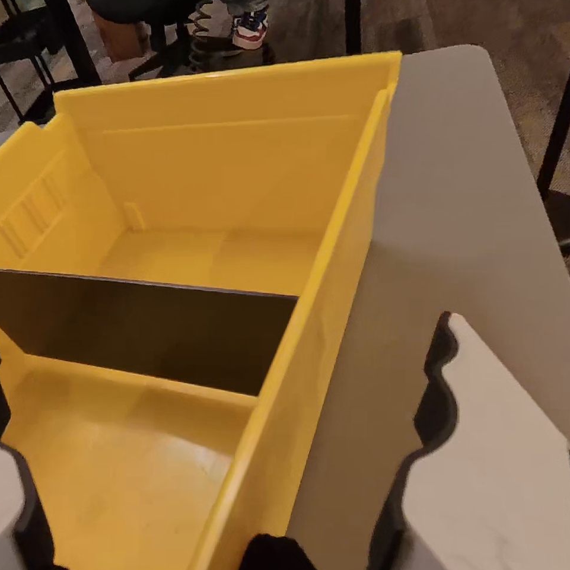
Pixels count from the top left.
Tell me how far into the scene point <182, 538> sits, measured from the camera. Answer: 0.188 m
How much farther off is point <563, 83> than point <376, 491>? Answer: 1.540 m
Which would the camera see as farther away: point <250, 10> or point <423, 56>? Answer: Point <250, 10>
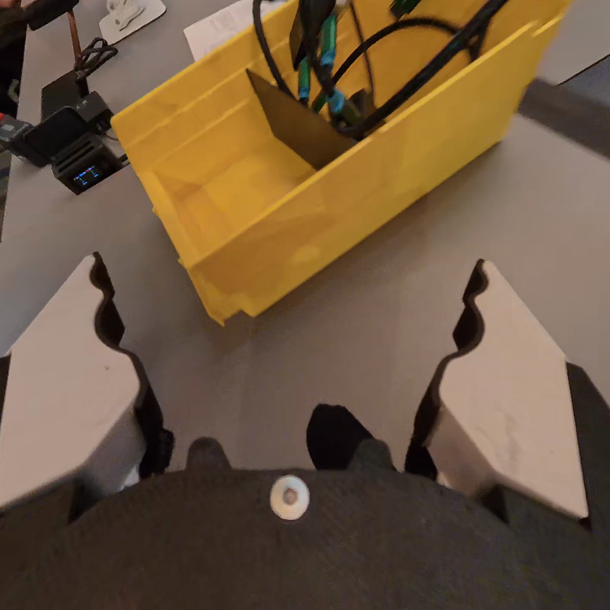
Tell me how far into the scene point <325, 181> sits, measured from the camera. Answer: 0.181 m
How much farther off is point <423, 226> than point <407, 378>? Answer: 0.042 m
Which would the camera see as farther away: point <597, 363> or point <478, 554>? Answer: Point <597, 363>
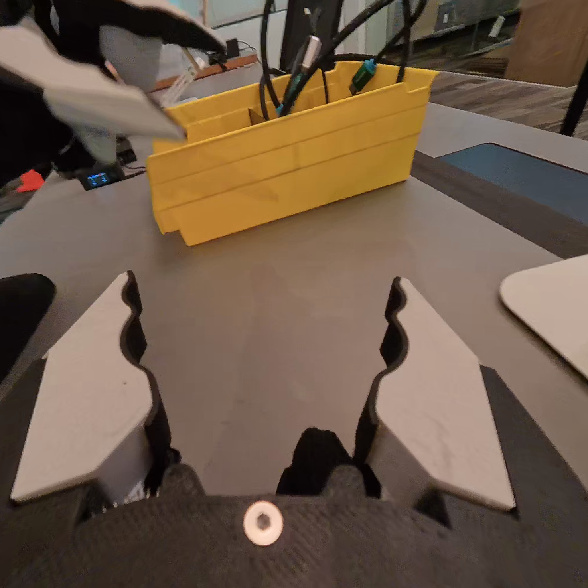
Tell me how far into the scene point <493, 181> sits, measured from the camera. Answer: 0.361 m
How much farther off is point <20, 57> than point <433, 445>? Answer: 0.074 m
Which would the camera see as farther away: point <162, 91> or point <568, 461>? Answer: Point <162, 91>
